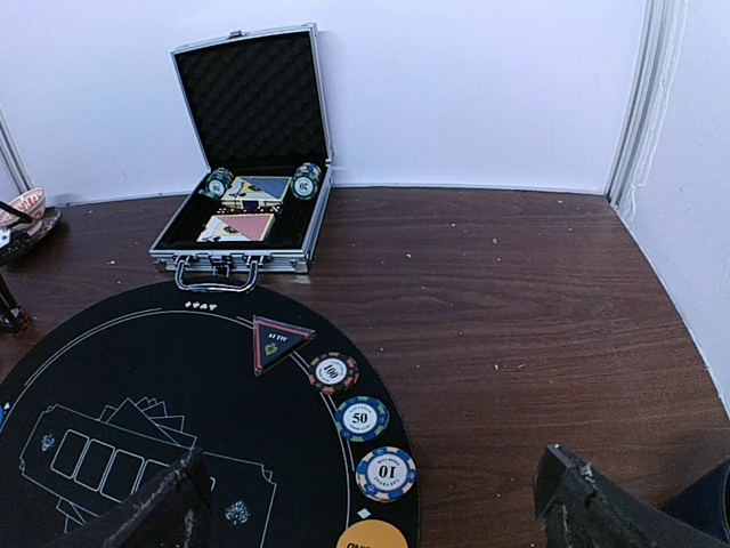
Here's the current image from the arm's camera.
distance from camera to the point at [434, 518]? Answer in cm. 23.5 cm
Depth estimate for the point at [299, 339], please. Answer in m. 0.354 m
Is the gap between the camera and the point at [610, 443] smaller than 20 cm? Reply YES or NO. NO
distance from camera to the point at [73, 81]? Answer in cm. 47.9 cm
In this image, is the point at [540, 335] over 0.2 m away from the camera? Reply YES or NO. YES
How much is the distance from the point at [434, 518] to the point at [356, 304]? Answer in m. 0.223 m
